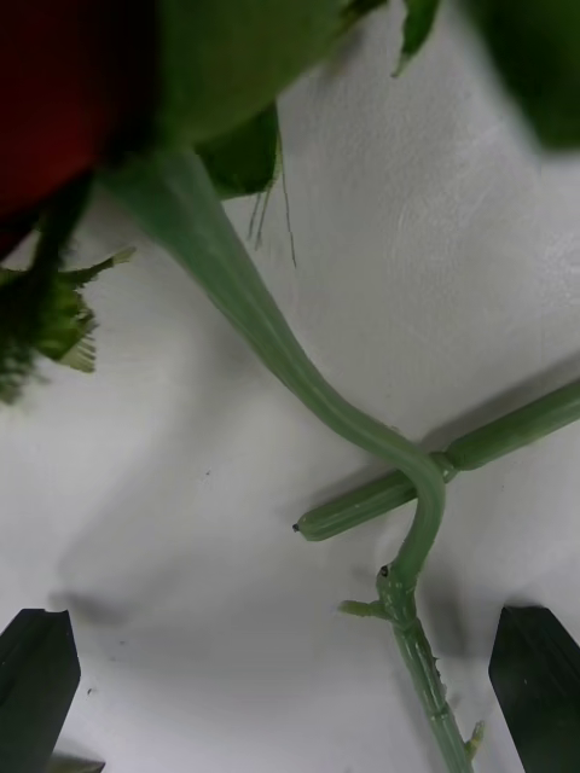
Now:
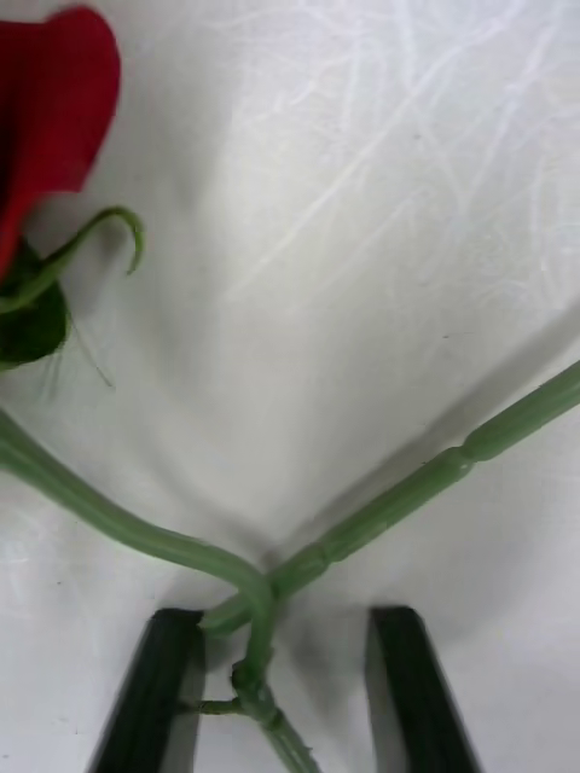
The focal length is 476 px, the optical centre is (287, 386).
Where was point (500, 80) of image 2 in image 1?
out of view
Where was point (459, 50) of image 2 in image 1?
out of view
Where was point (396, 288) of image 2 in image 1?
out of view
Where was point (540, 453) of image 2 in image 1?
out of view
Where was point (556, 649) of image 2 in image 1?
out of view
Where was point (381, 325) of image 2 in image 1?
out of view
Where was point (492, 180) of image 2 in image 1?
out of view
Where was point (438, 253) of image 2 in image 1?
out of view
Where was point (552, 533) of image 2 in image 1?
out of view
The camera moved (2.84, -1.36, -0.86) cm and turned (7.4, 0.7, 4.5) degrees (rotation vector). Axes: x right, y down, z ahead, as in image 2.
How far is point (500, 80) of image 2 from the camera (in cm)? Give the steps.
Match in image 1: out of view, so can't triangulate
Depth ≈ 6.5 cm
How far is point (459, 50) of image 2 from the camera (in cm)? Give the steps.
Match in image 1: out of view, so can't triangulate
Depth ≈ 6.3 cm
